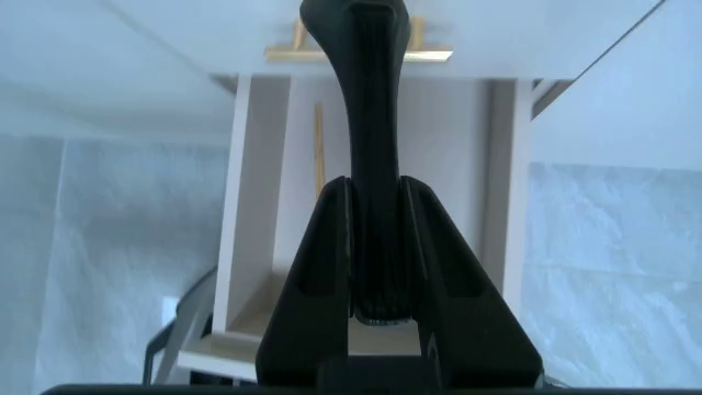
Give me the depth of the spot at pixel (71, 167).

1109 mm

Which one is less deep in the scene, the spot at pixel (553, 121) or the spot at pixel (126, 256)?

The spot at pixel (553, 121)

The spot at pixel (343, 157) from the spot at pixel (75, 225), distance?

1007 mm

